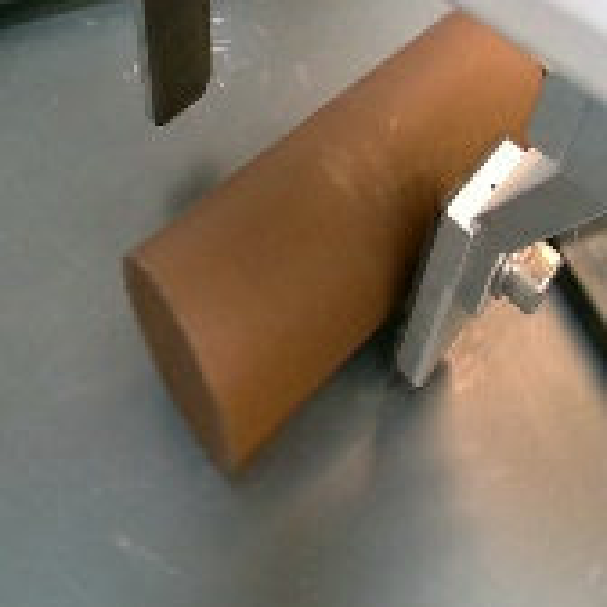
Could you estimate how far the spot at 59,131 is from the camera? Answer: 18.4 cm
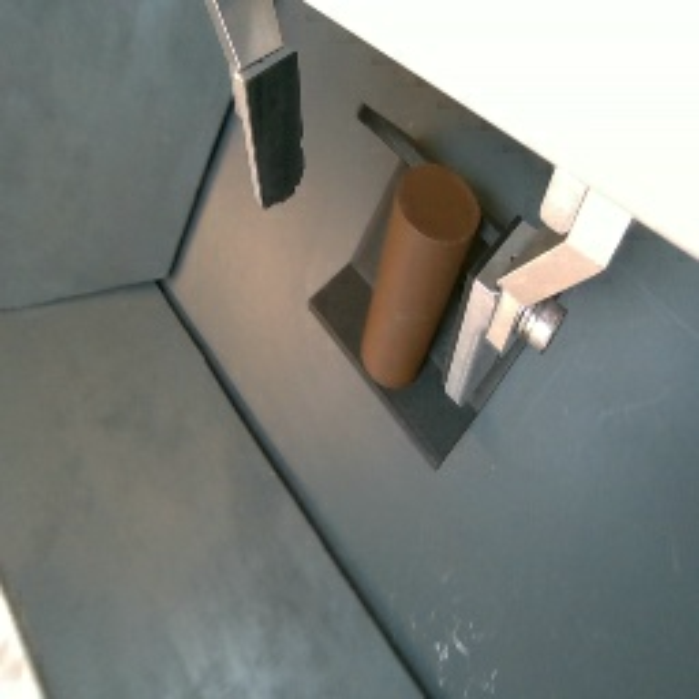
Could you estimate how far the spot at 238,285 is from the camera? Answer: 37.8 cm
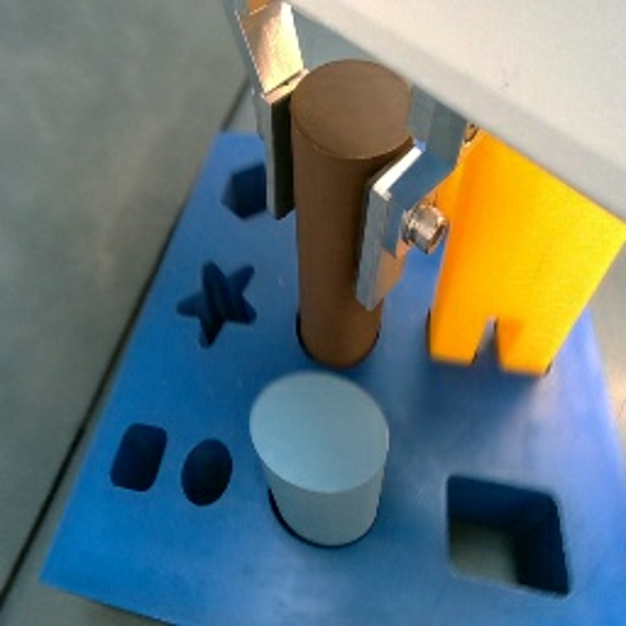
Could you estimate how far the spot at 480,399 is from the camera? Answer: 17.1 cm
